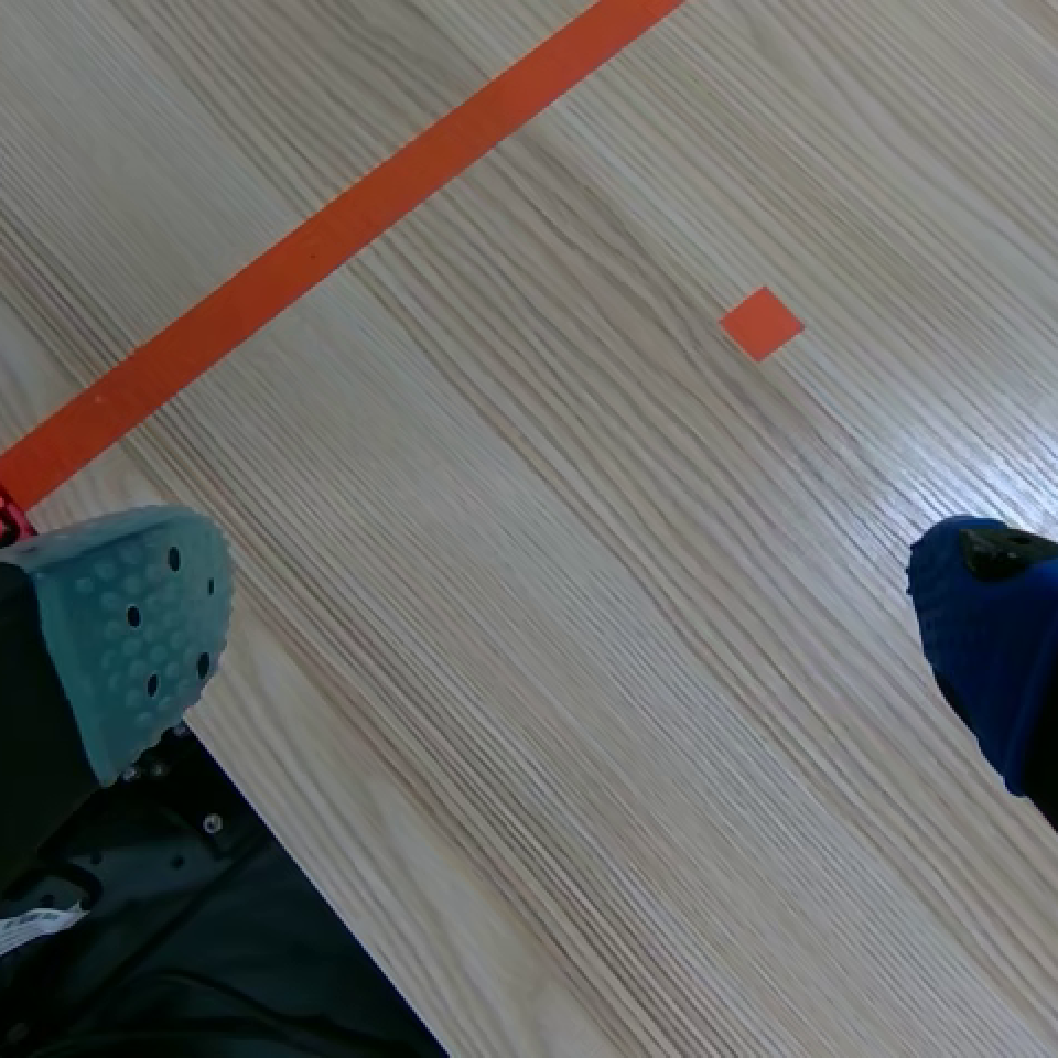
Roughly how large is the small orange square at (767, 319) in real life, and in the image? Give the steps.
Physical size: about 1.9 cm
Endpoints: (741, 344), (783, 305)
Size in the image = sqrt((783 - 741)^2 + (344 - 305)^2) = 57 px
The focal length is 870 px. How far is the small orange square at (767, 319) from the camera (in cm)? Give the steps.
Distance = focal length * physical size / size in the image = 870 * 1.9 / 57 = 29.0 cm
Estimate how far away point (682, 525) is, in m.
0.264
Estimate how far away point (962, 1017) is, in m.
0.235
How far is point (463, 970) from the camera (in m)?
0.237
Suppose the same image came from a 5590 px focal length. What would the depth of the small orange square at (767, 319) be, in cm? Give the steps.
Distance = focal length * physical size / size in the image = 5590 * 1.9 / 57 = 186.3 cm
